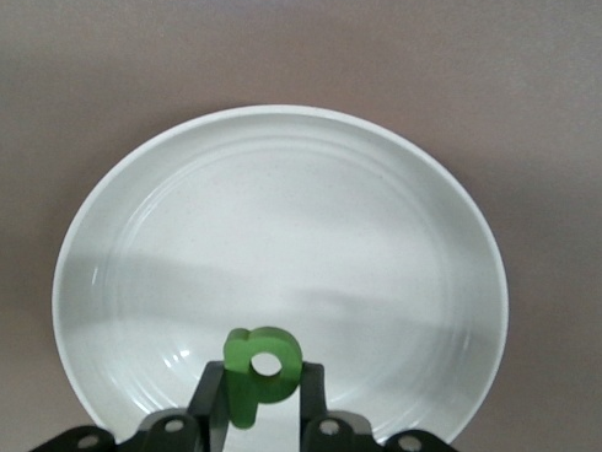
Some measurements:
Between the spot at pixel <234, 451> and the beige plate seen at <283, 230>, what's the distance?
12.2 centimeters
Is the spot at pixel <234, 451> or is the spot at pixel <242, 33> the farther one from the camera?
the spot at pixel <234, 451>
distance the spot at pixel <367, 114> and the spot at pixel <242, 33>
6.2 centimeters
Give me the direct distance from the spot at pixel <544, 44> to the spot at pixel <23, 176>.
23.2 centimeters
Is the spot at pixel <356, 311> nearer than 10 centimeters to the camera or not?
no
I'd like the distance from the camera to the beige plate seen at <283, 230>.
21.4 centimeters
Looking at this photo, what's the depth of the spot at pixel <23, 176>?
21.0 centimeters
